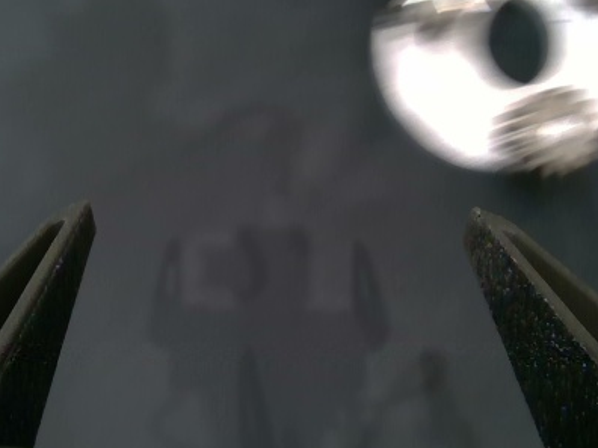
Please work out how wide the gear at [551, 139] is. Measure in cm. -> Approx. 5.6 centimetres.
